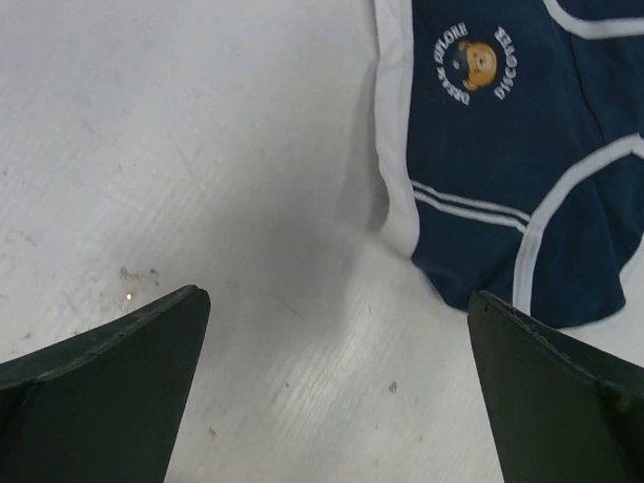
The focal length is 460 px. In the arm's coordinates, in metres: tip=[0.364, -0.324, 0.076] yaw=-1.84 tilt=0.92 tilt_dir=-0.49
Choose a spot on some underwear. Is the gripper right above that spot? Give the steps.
Underwear: at (538, 82)
Where the gripper would land: (304, 284)
Offset right in the image ≈ 0.108 m
Offset up in the image ≈ 0.097 m
Image right, in the arm's axes = (cos(yaw), sin(yaw)) = (cos(-1.84), sin(-1.84)) = (-0.266, -0.964)
Image up, in the arm's axes = (-sin(yaw), cos(yaw)) = (0.964, -0.266)
Move = offset right × image right + offset up × image up = 0.108 × (-0.266, -0.964) + 0.097 × (0.964, -0.266) = (0.065, -0.130) m
Target = tip + move = (0.364, -0.324) + (0.065, -0.130) = (0.429, -0.454) m
Length of the move = √(0.065² + (-0.130)²) = 0.145 m
Lined up (within 0.02 m)? 0.145 ≥ 0.02, so no
